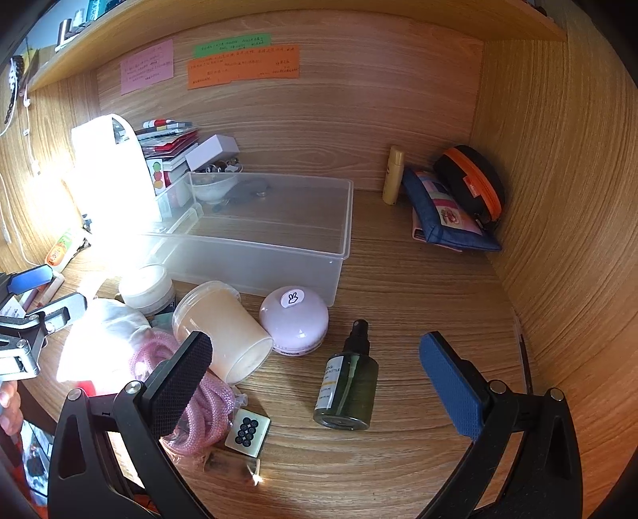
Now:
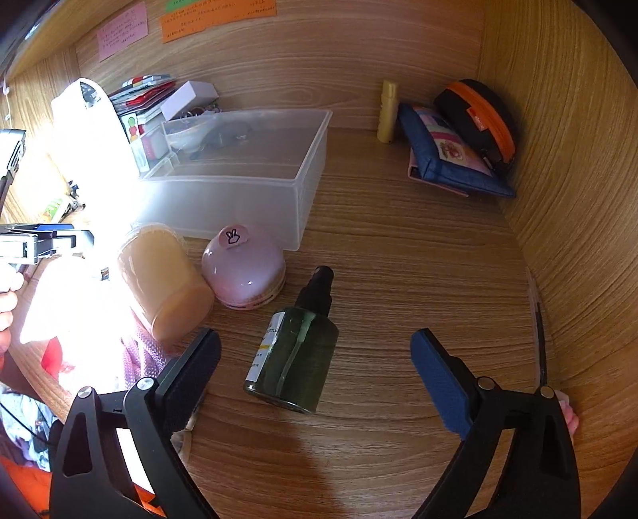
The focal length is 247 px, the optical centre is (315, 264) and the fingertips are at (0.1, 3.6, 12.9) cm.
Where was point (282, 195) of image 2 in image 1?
[328, 264]
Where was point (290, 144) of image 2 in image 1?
[312, 207]
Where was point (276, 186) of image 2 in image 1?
[324, 258]
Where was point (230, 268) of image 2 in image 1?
[288, 323]
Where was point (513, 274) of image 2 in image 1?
[501, 314]
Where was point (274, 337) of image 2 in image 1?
[338, 375]
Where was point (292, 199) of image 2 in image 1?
[336, 268]
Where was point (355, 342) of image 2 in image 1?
[385, 376]
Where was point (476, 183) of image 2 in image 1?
[470, 243]
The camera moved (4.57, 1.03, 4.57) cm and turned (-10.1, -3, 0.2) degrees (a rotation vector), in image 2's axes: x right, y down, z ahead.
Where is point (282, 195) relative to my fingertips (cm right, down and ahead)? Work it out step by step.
In image 1: (328, 264)
Lens distortion: small
Corrected for the turn = (328, 264) rotated by (10.1, 3, -0.2) degrees = (341, 220)
Disparity in x = 341 − 282 = 59 px
Pixels from centre = 341 − 315 = 26 px
Depth = (focal length × move right − pixels from centre × move ahead) / disparity = (247 × 4.57 − 26 × 4.57) / 59 = (1128.79 − 118.82) / 59 = 1009.97 / 59 = 17.1 cm
Right of the camera ≈ -2.4 cm
Down from the camera ≈ -5.0 cm
From the fingertips = (right, down, depth) − fingertips = (-2.4, -5.0, 17.1) − (0.1, 3.6, 12.9) = (-2.5, -8.6, 4.2) cm
Between the fingers? no
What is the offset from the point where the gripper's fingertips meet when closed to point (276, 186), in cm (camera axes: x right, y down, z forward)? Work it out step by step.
In image 1: (324, 258)
Lens distortion: small
Corrected for the turn = (324, 258) rotated by (10.1, 3, -0.2) degrees = (337, 214)
Disparity in x = 337 − 276 = 61 px
Pixels from centre = 337 − 315 = 22 px
Depth = (focal length × move right − pixels from centre × move ahead) / disparity = (247 × 4.57 − 22 × 4.57) / 61 = (1128.79 − 100.54) / 61 = 1028.25 / 61 = 16.9 cm
Right of the camera ≈ -2.8 cm
Down from the camera ≈ -5.6 cm
From the fingertips = (right, down, depth) − fingertips = (-2.8, -5.6, 16.9) − (0.1, 3.6, 12.9) = (-2.9, -9.2, 4.0) cm
Between the fingers? no
